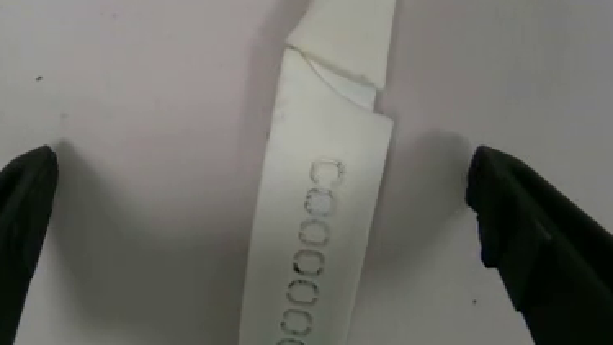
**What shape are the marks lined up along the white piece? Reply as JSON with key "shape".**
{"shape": "rounded rings"}

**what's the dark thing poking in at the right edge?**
a gripper finger

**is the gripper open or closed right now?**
It's open, with the fingers well apart.

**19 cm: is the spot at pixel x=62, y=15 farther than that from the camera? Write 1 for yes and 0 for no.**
0

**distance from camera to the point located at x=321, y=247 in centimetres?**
About 11.7 cm.

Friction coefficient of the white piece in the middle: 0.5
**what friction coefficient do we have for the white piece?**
0.5

